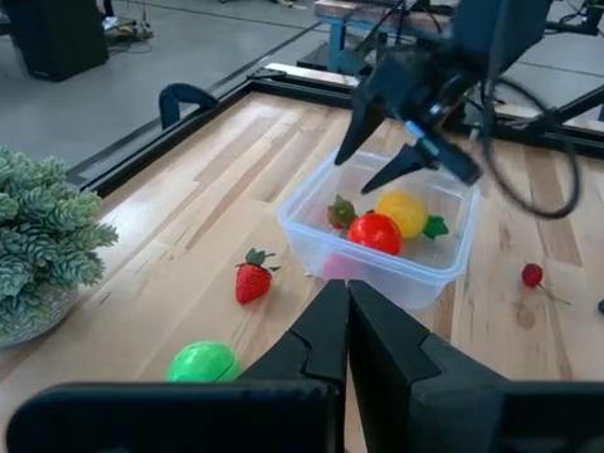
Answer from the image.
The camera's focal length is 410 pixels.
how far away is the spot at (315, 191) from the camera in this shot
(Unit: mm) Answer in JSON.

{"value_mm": 430}

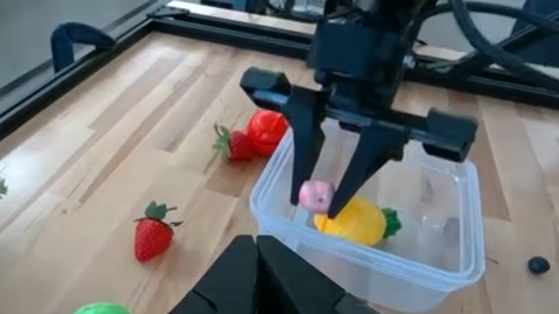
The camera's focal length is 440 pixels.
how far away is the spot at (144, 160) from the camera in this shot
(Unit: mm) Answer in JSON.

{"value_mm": 466}

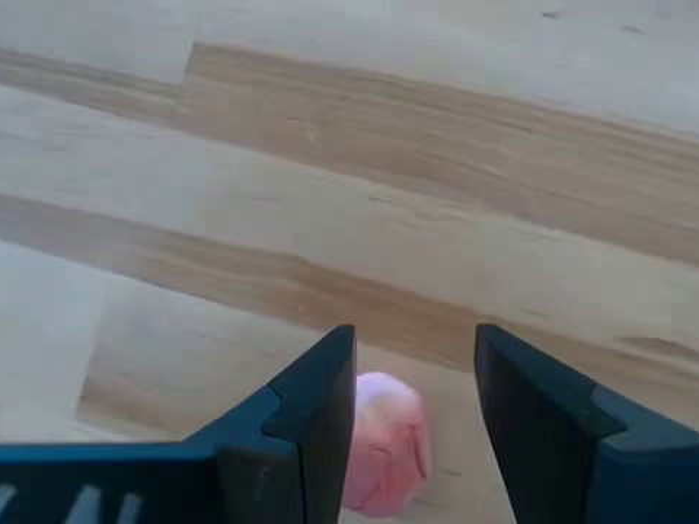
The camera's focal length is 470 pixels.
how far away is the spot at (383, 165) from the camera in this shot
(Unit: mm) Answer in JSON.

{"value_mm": 132}

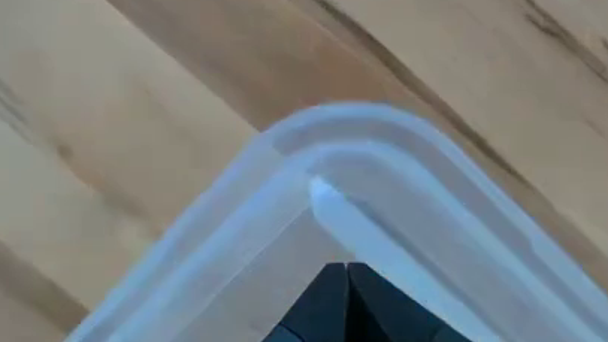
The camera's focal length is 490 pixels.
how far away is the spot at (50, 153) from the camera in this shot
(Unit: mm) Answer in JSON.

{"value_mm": 155}

